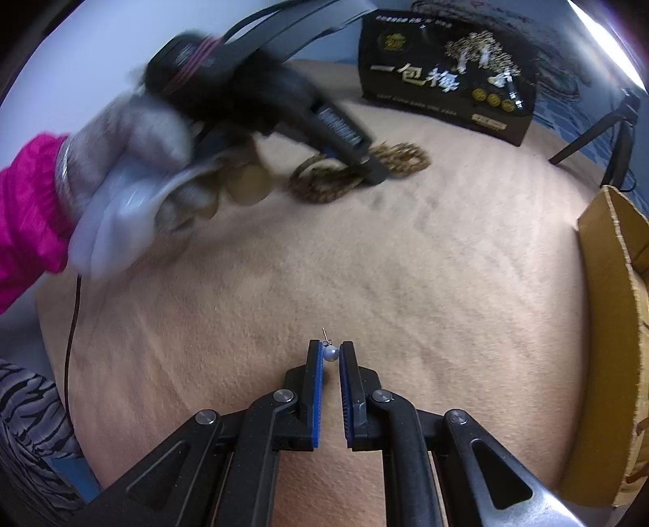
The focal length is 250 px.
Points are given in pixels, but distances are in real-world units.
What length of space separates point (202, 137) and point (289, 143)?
0.528 ft

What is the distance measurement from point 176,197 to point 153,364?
12.0 centimetres

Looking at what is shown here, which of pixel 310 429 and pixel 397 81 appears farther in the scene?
pixel 397 81

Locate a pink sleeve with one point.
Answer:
(29, 211)

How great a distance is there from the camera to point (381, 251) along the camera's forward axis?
16.4 cm

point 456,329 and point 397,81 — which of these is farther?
point 397,81

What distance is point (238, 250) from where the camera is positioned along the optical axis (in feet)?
0.587

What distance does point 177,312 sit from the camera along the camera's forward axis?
16.1 centimetres

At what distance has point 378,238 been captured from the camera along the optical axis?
0.169m

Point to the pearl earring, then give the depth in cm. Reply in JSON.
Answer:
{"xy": [329, 354], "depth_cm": 12.1}

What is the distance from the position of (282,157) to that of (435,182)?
150 millimetres

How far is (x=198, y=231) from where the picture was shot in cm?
19.6

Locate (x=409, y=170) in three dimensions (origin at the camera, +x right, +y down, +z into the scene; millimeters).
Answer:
(72, -97, 194)

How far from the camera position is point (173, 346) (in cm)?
14.9

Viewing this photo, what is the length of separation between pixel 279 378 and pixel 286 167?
7.34 inches

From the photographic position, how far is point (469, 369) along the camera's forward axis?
0.394ft

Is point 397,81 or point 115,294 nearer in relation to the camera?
point 115,294

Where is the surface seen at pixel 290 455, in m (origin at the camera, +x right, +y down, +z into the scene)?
(-0.019, 0.095, 0.111)

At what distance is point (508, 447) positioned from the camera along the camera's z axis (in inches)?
3.61
